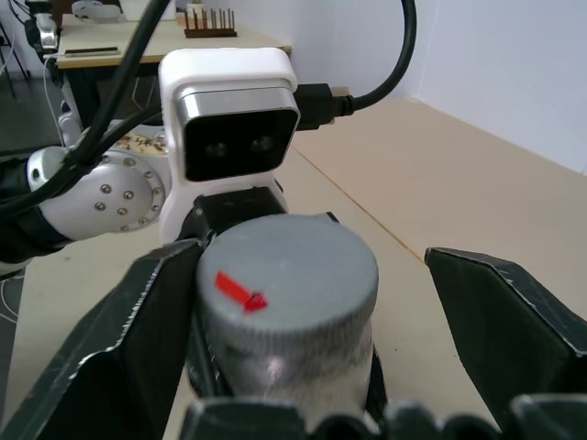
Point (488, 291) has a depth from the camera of 7.5 cm.
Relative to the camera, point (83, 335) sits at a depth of 5.9 cm.
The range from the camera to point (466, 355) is 8.3 cm.
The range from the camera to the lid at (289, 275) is 8.9 cm.
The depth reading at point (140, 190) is 20.8 cm.
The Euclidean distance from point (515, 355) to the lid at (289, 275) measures 4.9 cm.
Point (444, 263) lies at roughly 9.1 cm from the camera.
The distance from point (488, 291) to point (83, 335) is 7.7 cm.
